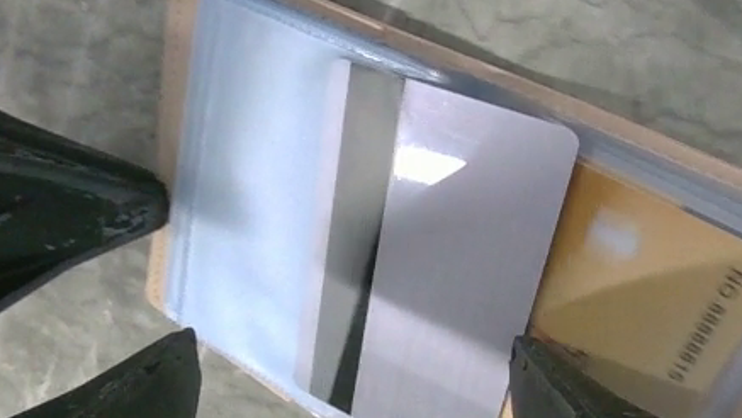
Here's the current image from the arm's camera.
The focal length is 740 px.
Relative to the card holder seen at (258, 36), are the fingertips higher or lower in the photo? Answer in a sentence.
In the photo, the fingertips appear lower than the card holder seen at (258, 36).
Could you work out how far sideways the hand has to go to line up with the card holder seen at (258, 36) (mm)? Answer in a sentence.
Relative to the jaws, the side-to-side position of the card holder seen at (258, 36) is 22 millimeters to the left.
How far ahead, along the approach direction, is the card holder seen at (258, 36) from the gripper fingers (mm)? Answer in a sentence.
Counting only the direction the gripper points, the card holder seen at (258, 36) is ahead of the jaw tips by 62 millimeters.
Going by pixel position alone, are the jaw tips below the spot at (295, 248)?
Yes.
